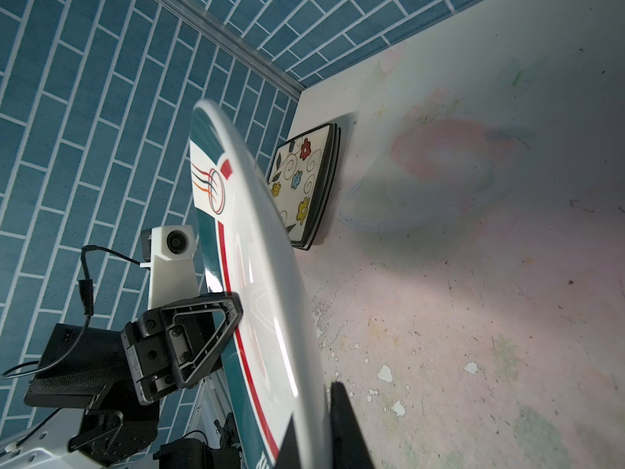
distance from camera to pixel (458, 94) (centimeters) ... 33.9
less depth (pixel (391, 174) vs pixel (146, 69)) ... pixel (391, 174)
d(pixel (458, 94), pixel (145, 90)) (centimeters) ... 60.4
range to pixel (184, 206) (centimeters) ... 64.8
